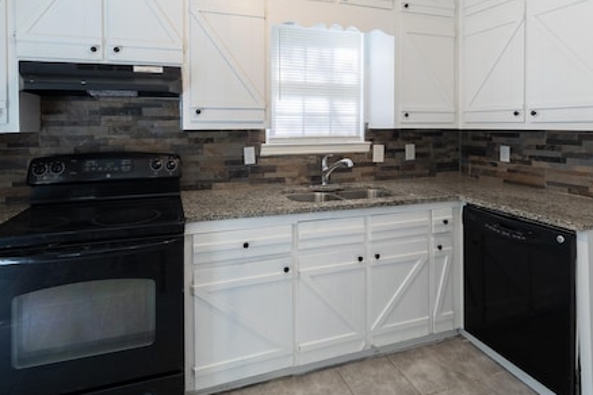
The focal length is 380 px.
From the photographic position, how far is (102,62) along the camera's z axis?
187cm

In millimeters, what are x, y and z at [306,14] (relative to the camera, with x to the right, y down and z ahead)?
(46, -1137, 2353)

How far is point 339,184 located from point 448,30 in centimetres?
135

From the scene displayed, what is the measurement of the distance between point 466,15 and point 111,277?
292 cm

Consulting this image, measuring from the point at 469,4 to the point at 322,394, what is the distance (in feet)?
9.07

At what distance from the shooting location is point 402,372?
7.42ft

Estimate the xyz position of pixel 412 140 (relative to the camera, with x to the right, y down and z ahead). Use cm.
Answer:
(91, -47, 321)

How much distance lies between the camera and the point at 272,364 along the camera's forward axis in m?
2.06

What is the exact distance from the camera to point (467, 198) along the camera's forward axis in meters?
2.48

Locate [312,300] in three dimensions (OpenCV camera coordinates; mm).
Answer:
(71, 577, 2137)

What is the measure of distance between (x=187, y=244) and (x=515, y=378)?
1.95 m

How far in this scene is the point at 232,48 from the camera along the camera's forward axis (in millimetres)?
2161

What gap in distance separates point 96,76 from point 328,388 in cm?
202

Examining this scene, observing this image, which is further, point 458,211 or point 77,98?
point 458,211

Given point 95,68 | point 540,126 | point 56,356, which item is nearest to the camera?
point 56,356

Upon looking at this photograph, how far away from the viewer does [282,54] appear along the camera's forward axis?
271 cm

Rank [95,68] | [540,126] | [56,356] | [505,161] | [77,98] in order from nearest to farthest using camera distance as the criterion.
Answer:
[56,356], [95,68], [77,98], [540,126], [505,161]

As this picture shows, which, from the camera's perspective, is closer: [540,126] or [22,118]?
[22,118]

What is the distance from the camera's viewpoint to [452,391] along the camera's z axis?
2124 mm

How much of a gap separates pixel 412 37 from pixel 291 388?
2.40 metres

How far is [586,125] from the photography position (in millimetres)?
2253

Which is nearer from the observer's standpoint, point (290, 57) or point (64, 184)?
point (64, 184)

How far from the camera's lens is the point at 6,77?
1689 mm
